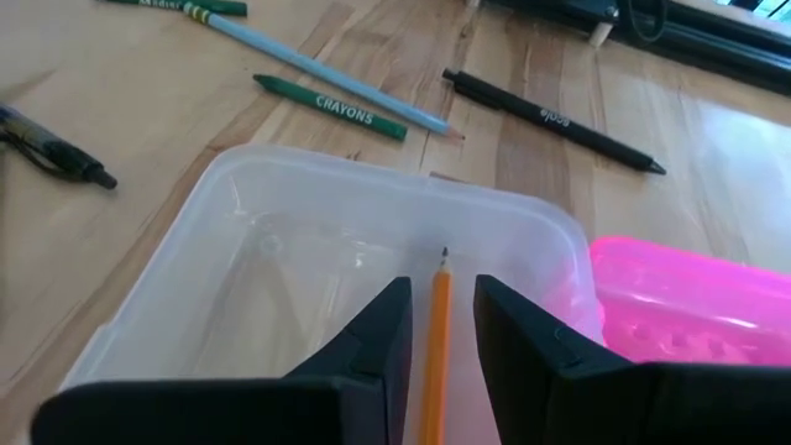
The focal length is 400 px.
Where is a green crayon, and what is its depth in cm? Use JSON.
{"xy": [276, 85], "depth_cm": 21.2}
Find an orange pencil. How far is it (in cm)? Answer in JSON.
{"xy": [433, 419], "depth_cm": 12.9}
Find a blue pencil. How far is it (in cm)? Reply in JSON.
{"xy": [380, 97], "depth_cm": 22.5}
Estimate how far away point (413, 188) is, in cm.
14.3
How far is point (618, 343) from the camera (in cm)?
15.9
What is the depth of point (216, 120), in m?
0.195
